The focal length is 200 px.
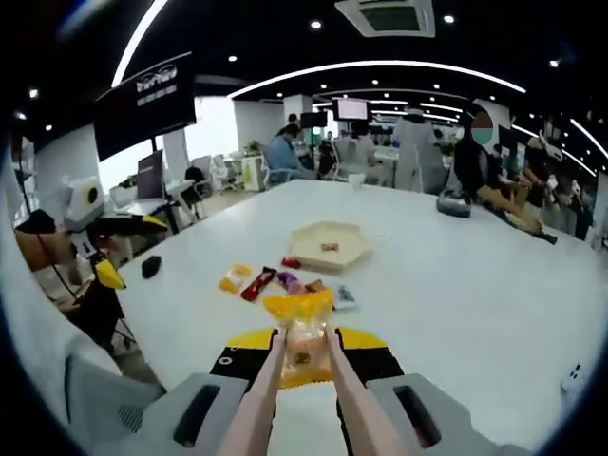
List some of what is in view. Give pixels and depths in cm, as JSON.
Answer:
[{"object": "white table", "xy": [456, 285], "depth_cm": 34.2}, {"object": "yellow snack bag", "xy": [300, 334], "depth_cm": 10.8}, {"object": "tray", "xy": [330, 244], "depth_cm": 51.4}]

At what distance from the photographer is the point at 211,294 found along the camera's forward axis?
1.264 feet

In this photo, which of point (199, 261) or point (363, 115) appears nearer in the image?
point (199, 261)

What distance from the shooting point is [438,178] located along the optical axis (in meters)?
1.17

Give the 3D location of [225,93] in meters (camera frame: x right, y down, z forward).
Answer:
(-2.280, -3.937, 4.233)

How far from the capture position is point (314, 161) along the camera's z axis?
157.64 inches

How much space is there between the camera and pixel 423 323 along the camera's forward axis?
0.28 meters

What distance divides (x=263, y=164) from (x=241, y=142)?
213.6 cm

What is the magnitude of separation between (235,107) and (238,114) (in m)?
0.24

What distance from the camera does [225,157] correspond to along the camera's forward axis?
4385mm

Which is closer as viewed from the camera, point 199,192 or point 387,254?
point 387,254

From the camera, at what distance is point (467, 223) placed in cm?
59.5

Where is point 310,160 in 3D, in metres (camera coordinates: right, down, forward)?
(0.054, -1.622, 4.145)

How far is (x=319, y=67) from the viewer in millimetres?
3055

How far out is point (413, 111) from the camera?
175.9 cm

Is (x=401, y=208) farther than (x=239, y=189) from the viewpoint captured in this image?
No

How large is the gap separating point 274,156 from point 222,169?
92.12 inches

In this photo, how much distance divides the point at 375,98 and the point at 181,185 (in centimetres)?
593.9
